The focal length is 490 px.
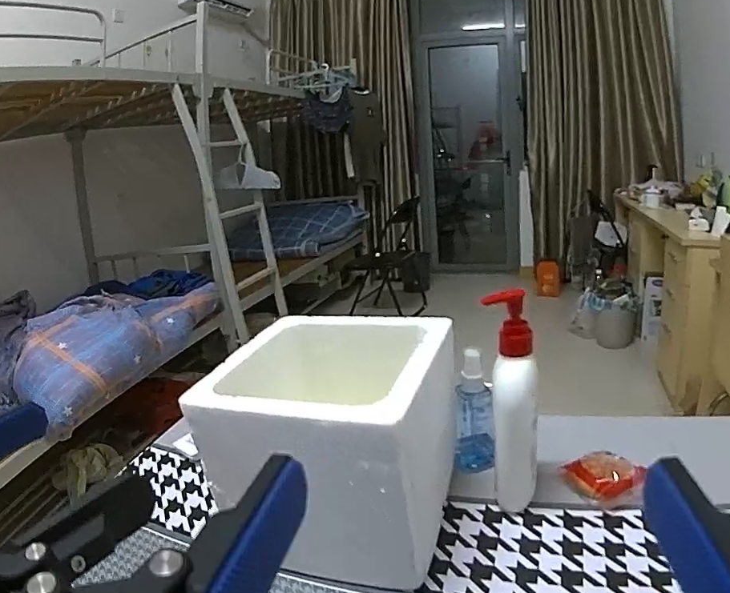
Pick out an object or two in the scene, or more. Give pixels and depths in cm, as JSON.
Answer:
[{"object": "houndstooth cloth", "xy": [553, 551], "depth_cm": 33.8}, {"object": "small blue bottle", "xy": [473, 423], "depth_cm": 45.1}]

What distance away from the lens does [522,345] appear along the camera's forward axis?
370mm

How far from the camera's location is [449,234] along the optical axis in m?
4.084

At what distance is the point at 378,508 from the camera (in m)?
0.303

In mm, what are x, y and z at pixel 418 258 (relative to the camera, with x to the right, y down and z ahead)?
(384, -278, 3539)

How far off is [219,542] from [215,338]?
104.14 inches

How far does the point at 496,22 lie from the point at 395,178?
155.3 cm

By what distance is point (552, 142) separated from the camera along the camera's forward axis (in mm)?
3385

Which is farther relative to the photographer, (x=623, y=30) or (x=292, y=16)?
(x=292, y=16)

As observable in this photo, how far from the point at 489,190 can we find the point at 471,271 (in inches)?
28.04

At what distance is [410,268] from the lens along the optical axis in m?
3.546

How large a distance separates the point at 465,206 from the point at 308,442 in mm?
3859

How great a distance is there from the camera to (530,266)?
3811mm

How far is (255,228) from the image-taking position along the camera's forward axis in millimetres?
3558

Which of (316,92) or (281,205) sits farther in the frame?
(281,205)

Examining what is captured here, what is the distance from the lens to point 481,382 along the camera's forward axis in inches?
17.57

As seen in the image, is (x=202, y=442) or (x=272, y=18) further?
(x=272, y=18)

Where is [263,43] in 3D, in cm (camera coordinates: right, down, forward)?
(-99.7, -221.0, 388.3)
